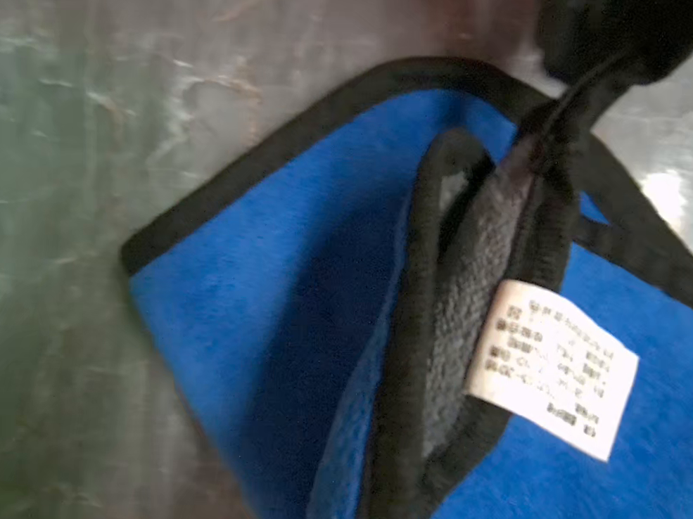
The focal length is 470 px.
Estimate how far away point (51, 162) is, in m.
0.163
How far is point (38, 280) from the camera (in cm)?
15.9
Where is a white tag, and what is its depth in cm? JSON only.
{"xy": [552, 368], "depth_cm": 10.7}
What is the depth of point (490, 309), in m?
0.108
